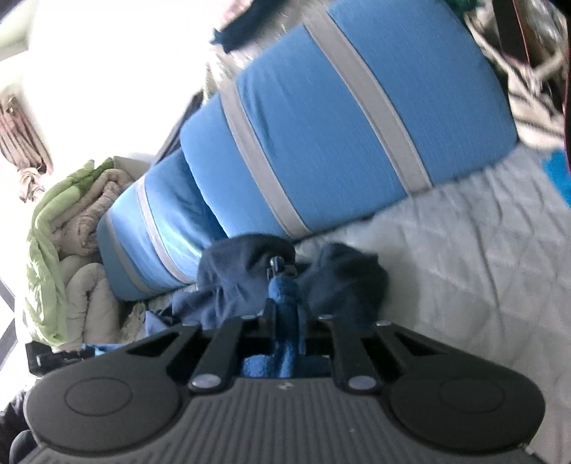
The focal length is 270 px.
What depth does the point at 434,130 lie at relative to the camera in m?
0.288

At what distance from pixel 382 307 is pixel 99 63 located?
128.9 cm

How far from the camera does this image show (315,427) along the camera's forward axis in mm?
43

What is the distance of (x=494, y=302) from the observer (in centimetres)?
16.9

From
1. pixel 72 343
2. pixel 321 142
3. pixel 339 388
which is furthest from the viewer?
pixel 72 343

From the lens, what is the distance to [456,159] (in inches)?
11.59

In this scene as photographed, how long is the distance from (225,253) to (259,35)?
44.1cm

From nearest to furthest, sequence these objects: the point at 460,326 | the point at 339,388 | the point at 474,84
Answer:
the point at 339,388 < the point at 460,326 < the point at 474,84

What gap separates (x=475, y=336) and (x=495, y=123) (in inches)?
10.99

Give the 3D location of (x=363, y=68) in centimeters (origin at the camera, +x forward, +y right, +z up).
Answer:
(29.2, 10.5, 23.8)

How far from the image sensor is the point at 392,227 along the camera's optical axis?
0.321 meters

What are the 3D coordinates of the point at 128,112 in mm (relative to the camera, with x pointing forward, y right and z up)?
(850, -645, 535)

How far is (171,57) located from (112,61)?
1.109ft

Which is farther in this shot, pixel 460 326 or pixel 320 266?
pixel 320 266

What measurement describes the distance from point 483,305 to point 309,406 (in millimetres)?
208

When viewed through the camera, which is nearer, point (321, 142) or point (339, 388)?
point (339, 388)

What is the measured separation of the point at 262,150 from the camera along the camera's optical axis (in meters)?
0.419

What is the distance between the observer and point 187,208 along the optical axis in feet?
1.865

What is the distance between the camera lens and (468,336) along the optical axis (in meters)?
0.168

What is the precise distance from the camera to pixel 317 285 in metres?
0.260

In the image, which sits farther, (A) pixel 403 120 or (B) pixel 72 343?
(B) pixel 72 343

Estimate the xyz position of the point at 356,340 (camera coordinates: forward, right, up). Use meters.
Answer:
(0.075, 0.022, -0.030)

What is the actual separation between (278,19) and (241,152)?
0.965 feet
